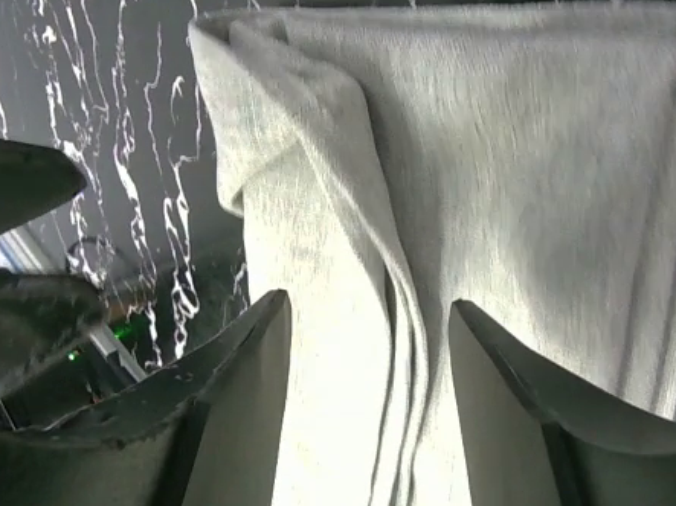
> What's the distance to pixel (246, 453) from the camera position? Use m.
It's 0.103 meters away.
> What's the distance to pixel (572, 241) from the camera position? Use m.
It's 0.142 meters away.
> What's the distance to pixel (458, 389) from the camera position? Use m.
It's 0.129 meters away.
